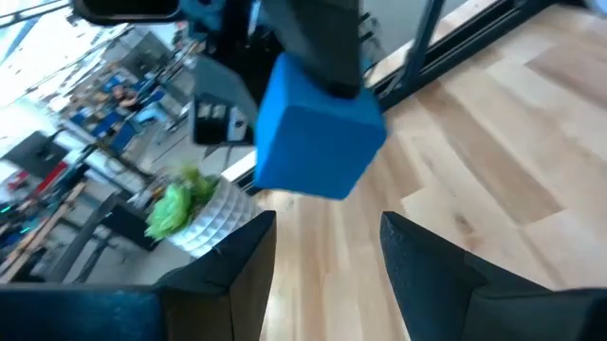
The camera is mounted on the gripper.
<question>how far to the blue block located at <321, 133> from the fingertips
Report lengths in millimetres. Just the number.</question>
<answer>44</answer>
